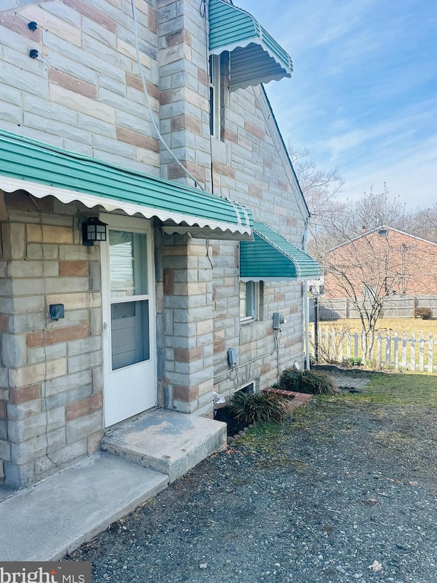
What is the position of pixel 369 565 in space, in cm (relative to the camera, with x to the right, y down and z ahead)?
(141, 255, 349)

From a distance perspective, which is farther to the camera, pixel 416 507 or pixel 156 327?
pixel 156 327

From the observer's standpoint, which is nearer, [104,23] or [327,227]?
[104,23]

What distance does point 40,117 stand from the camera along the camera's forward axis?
445 centimetres

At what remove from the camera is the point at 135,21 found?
551 cm

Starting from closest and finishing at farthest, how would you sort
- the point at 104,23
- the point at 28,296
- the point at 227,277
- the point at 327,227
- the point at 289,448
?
1. the point at 28,296
2. the point at 104,23
3. the point at 289,448
4. the point at 227,277
5. the point at 327,227

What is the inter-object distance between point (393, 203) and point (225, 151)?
471 inches

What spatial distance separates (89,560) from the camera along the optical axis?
342cm

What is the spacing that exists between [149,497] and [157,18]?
7128 mm

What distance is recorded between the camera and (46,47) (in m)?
4.51

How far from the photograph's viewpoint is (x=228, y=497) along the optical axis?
4.59 metres

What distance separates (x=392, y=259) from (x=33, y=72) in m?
15.5

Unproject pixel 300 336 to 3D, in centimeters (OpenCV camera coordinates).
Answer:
(266, 145, 1212)

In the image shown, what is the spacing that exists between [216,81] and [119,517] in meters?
7.90

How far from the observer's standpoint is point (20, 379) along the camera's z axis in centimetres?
420

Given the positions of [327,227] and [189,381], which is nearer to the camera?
[189,381]

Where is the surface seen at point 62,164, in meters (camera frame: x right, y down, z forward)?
(-1.36, -1.12, 3.29)

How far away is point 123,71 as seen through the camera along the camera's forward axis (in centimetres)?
556

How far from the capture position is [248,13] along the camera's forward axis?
21.2 ft

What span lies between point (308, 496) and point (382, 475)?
4.31 feet

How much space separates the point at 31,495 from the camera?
4.13 m

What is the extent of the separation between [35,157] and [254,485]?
4.52m

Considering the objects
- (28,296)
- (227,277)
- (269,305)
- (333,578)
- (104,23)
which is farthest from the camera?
(269,305)
